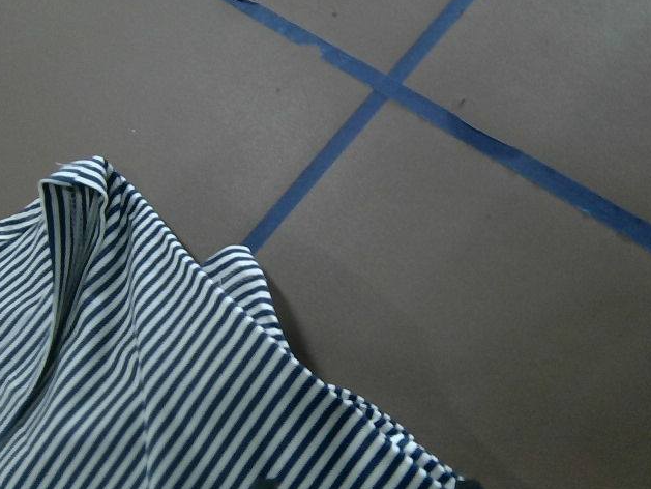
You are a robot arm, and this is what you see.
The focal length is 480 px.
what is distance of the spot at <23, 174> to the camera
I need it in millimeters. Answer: roughly 304 millimeters
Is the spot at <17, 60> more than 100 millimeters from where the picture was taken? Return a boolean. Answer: true
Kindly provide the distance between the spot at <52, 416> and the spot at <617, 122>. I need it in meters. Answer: roughly 0.290 meters
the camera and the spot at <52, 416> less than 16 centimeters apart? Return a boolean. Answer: false
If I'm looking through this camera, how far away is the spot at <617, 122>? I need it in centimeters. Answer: roughly 21.0 centimeters
